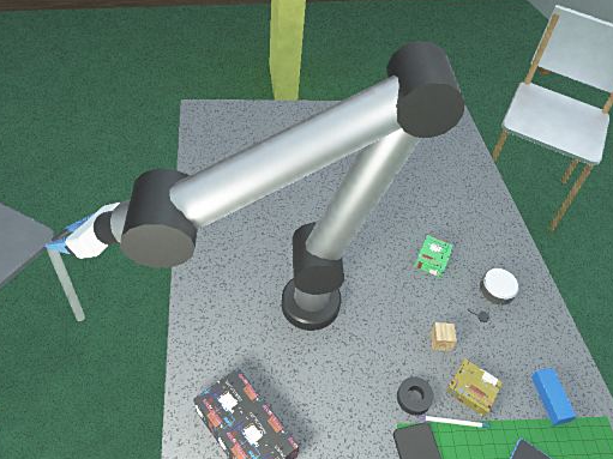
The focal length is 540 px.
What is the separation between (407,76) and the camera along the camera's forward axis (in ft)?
2.362

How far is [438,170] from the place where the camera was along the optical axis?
1.495 meters

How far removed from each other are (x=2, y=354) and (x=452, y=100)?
1.809 meters

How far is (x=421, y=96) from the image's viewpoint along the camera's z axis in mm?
704

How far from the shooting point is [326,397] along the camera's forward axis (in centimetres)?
106.1

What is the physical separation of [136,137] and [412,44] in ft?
7.045

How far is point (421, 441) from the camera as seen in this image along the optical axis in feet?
3.306

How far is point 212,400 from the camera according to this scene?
3.238 ft

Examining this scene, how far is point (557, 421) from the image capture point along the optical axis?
102.9 cm

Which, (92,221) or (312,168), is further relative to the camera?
(92,221)

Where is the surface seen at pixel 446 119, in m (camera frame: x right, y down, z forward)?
(0.196, -0.155, 0.736)

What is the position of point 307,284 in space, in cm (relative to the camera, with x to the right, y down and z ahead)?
(0.5, 10.1, 103.4)

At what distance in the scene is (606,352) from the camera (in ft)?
6.819

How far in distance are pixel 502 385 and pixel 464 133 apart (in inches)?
31.82

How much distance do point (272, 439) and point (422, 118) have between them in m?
0.591

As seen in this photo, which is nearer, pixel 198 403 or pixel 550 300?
pixel 198 403
